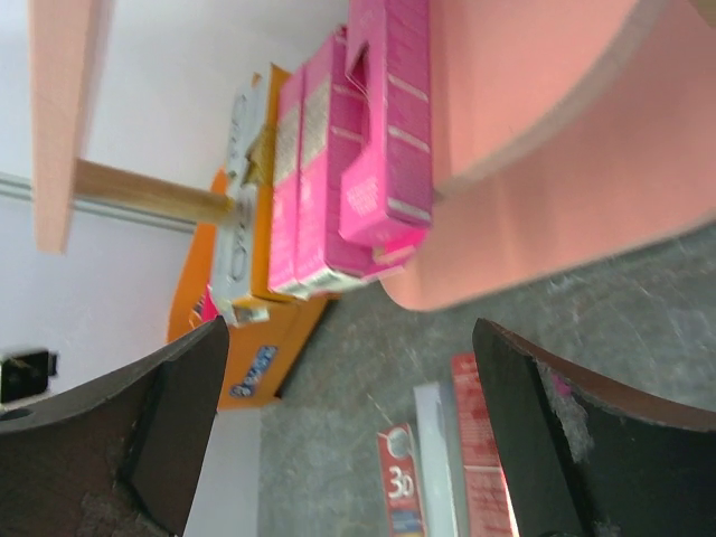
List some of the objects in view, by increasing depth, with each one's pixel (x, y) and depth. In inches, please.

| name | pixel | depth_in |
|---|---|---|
| pink box | [387, 190] | 7.8 |
| pink box | [332, 110] | 10.2 |
| pink box | [282, 276] | 11.0 |
| orange box | [239, 275] | 12.6 |
| red box | [489, 505] | 13.1 |
| black plastic part | [22, 375] | 14.3 |
| red box | [396, 444] | 17.3 |
| orange box | [261, 355] | 25.5 |

